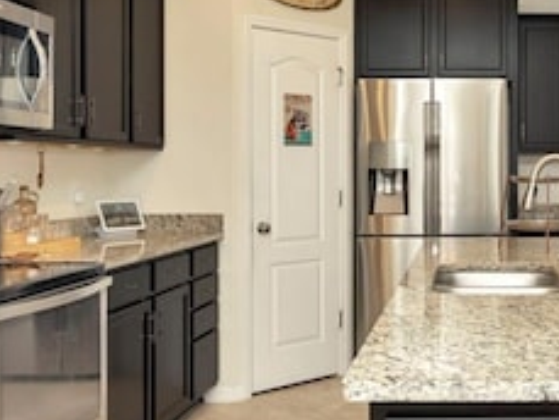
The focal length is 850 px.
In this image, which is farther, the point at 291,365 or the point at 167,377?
the point at 291,365

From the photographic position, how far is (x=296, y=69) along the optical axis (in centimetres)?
479

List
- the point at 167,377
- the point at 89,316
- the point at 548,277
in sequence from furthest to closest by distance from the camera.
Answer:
the point at 167,377 → the point at 89,316 → the point at 548,277

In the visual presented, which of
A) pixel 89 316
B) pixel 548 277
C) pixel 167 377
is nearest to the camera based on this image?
pixel 548 277

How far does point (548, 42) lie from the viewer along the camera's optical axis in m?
5.27

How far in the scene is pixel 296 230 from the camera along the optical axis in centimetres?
479

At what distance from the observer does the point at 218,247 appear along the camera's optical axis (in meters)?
4.59

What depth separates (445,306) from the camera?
6.34ft

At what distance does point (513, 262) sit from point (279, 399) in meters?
2.11

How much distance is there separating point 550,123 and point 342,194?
4.83 feet

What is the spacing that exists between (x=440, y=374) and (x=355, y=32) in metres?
4.23

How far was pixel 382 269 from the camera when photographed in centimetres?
511

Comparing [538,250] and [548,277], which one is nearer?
[548,277]

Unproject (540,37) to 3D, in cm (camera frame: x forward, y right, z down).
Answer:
(529, 169, -113)

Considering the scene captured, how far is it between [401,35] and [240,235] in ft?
5.47

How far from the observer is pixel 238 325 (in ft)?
15.2

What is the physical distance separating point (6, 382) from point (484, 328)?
1464mm

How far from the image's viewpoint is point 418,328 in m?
1.68

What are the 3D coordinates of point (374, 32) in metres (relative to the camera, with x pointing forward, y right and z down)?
(5.27, 0.60, -1.11)

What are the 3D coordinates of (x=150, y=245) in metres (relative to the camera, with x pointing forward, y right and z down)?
(4.00, -0.55, 0.15)

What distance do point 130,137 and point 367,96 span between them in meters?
1.54

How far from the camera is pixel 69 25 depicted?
3.71 m
